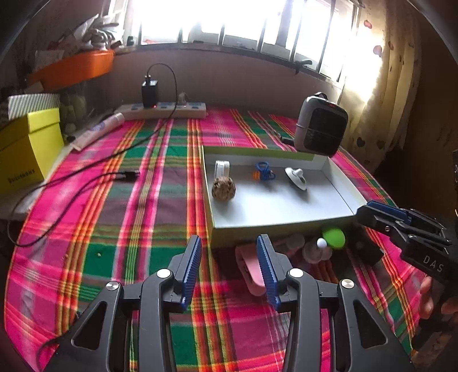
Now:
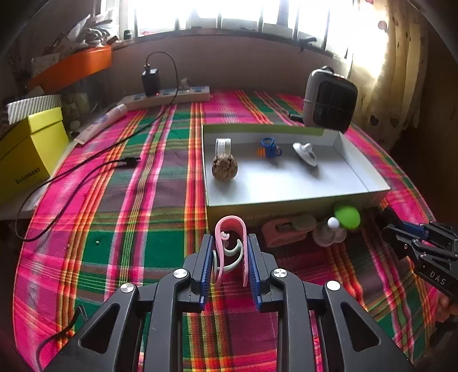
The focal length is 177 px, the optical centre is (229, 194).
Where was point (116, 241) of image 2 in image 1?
[119, 255]
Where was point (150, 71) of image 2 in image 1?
[150, 83]
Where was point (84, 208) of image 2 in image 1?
[82, 218]
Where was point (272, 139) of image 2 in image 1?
[266, 163]
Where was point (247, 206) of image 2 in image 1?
[246, 228]
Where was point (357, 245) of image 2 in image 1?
[342, 263]
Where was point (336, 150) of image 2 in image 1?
[324, 174]
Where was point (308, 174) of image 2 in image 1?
[298, 198]
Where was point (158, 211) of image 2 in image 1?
[160, 228]
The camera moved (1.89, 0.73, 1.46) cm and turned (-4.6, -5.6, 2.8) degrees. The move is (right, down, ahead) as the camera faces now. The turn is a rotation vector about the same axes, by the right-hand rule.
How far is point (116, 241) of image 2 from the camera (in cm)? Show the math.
Same point in image 1: (119, 255)
Lens distortion: too large to triangulate
Depth ≈ 14.4 cm
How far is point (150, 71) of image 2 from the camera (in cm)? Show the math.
Same point in image 1: (150, 83)
Lens distortion: too large to triangulate
Depth ≈ 33.5 cm
